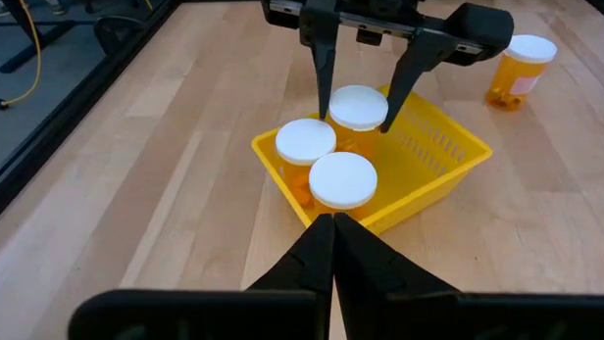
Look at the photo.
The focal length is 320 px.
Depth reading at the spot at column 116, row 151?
334 mm
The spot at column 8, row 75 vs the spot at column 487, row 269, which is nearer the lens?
The spot at column 487, row 269
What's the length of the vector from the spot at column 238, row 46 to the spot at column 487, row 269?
428 mm
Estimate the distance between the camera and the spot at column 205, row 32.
519 mm
